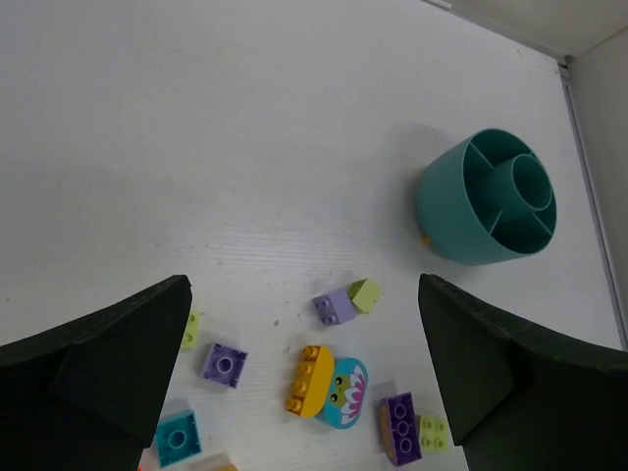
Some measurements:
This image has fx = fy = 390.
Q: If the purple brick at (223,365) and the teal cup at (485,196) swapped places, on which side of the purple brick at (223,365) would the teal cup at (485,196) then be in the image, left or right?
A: left
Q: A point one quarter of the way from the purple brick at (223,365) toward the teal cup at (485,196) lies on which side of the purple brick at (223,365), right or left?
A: right
